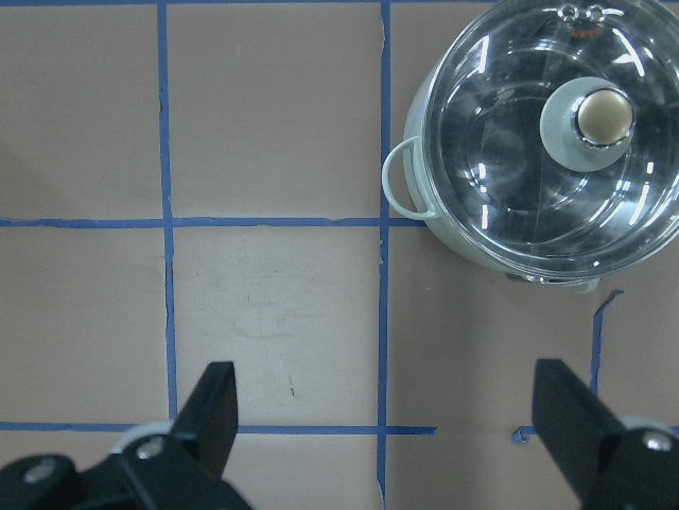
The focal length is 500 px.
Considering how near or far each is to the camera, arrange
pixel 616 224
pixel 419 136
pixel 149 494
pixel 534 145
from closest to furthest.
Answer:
pixel 149 494, pixel 419 136, pixel 616 224, pixel 534 145

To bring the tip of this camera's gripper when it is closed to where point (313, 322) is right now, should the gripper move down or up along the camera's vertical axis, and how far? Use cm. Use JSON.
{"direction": "down", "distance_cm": 3.9}

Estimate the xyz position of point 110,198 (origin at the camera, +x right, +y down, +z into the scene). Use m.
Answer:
(-0.262, -0.061, 0.547)

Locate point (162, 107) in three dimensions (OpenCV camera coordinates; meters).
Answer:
(-0.201, -0.157, 0.537)

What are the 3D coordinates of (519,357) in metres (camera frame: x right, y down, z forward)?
(0.193, 0.117, 0.558)

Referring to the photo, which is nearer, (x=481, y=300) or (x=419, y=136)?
(x=419, y=136)

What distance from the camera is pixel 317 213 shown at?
547 mm

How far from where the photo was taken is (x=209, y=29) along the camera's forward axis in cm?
53.2

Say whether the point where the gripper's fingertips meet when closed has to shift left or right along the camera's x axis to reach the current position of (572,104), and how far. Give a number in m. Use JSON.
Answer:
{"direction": "right", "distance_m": 0.148}

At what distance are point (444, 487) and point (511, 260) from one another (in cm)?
30.9

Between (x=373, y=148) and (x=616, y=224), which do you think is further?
(x=373, y=148)

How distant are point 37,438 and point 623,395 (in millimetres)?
674

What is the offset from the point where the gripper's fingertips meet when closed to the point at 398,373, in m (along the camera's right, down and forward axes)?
(0.045, 0.097, 0.403)

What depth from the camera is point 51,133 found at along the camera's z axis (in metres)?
0.542

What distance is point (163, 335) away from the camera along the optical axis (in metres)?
0.561

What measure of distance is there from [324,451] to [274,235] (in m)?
0.254

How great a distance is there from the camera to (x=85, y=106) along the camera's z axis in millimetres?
540

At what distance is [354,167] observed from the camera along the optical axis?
54.2 cm

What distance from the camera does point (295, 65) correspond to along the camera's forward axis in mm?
534

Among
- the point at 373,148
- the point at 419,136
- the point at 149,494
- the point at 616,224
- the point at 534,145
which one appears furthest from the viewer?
the point at 373,148

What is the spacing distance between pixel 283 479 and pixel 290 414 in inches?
3.08

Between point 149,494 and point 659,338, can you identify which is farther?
point 659,338

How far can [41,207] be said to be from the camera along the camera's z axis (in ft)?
1.802

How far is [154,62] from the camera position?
53.5 cm

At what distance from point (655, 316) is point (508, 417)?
0.650 ft

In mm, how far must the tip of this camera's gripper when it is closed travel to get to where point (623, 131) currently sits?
282

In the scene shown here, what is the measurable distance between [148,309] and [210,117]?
0.224 m
